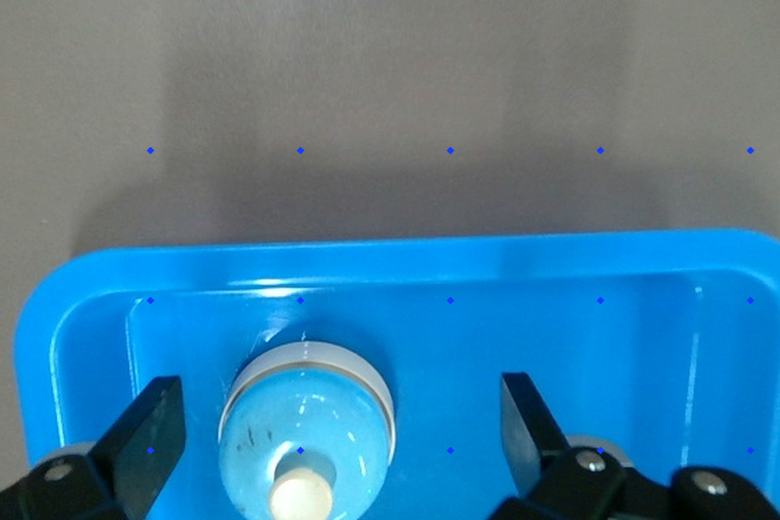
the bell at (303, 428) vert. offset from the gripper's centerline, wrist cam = 17 mm down
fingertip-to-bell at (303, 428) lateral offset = 12 mm to the left
